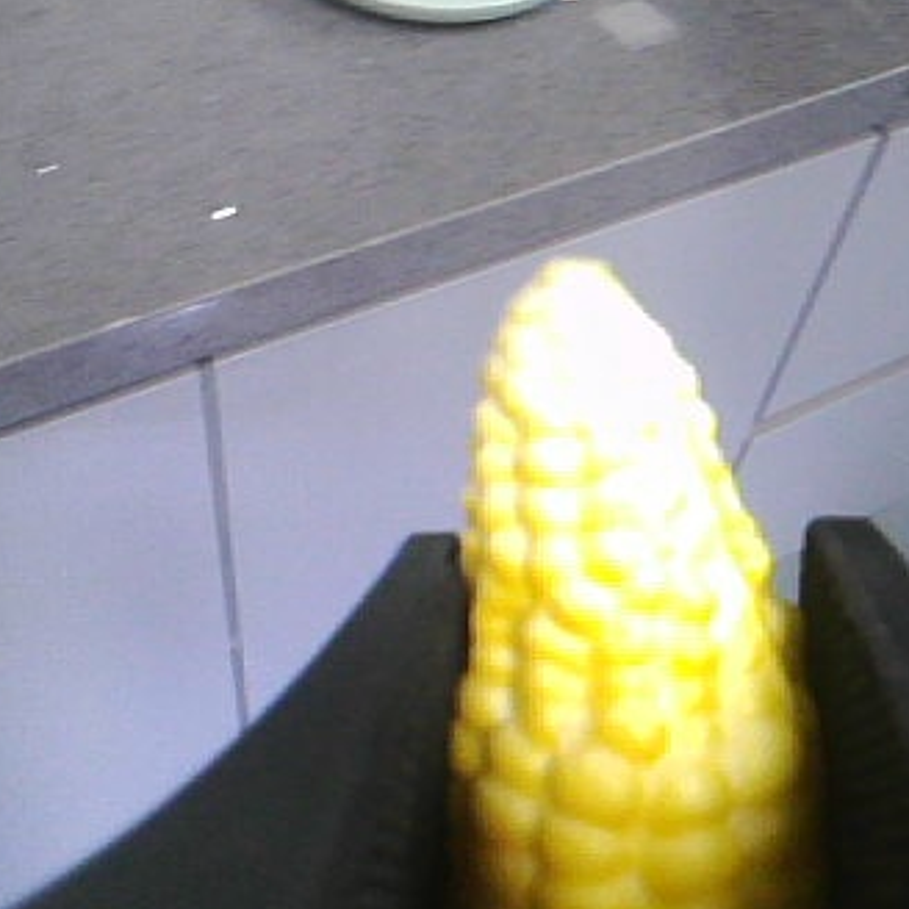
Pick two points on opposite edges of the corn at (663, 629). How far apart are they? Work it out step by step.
Real size ≈ 2.3 cm
Endpoints: (472, 629), (796, 629)
Size in the image = 796 − 472 = 324 px
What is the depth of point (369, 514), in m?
0.800
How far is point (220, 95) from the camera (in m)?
0.645
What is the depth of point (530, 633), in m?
0.093
